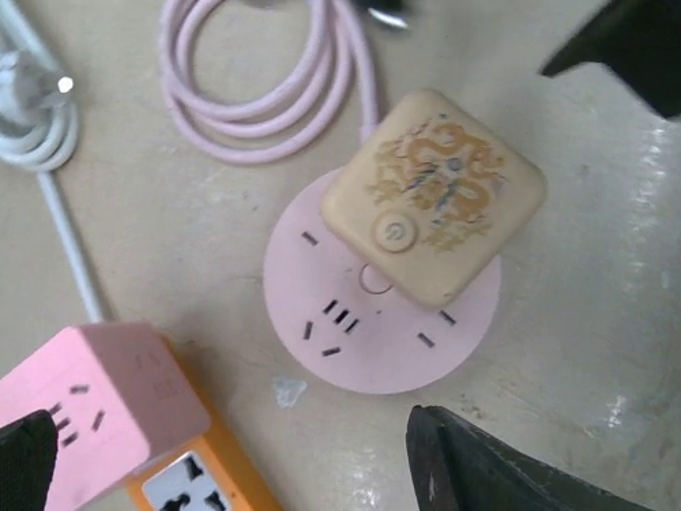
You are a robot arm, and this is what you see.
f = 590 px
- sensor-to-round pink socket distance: 256 mm.
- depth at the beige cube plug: 185 mm.
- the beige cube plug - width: 55 mm.
